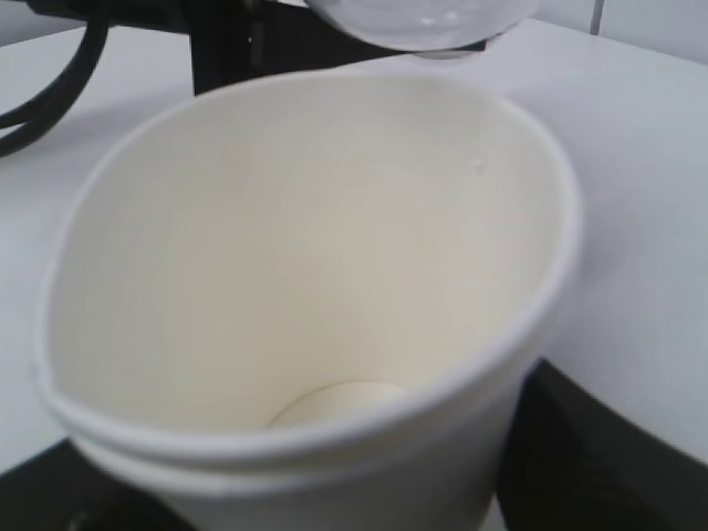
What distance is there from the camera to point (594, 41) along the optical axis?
0.41 m

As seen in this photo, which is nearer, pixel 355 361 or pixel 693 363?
pixel 355 361

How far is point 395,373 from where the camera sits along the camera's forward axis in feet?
0.50

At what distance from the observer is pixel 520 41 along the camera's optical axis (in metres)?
0.43

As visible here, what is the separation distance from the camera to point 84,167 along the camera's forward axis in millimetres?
345

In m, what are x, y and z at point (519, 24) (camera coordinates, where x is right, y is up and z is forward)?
(0.139, 0.188, 0.466)

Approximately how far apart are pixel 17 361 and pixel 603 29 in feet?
1.44

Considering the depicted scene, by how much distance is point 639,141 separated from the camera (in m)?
0.29

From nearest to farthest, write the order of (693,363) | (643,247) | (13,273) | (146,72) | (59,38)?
(693,363) → (643,247) → (13,273) → (146,72) → (59,38)

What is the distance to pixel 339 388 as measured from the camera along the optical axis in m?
0.16

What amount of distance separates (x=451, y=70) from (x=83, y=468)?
0.39 metres

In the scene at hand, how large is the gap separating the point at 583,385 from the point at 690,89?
0.25 m

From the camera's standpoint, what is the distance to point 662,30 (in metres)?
0.39

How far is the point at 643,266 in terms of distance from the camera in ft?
0.70

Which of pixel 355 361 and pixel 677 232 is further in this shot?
pixel 677 232

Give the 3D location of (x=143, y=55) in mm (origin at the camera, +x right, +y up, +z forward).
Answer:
(-206, 184, 530)

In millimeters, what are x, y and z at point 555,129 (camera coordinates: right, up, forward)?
(114, 66, 311)

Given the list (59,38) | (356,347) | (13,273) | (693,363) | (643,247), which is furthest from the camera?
(59,38)

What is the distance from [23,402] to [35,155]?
231 millimetres

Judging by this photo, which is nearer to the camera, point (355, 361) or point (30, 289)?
point (355, 361)

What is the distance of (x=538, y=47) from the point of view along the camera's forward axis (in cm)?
42.0

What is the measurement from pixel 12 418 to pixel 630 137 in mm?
310
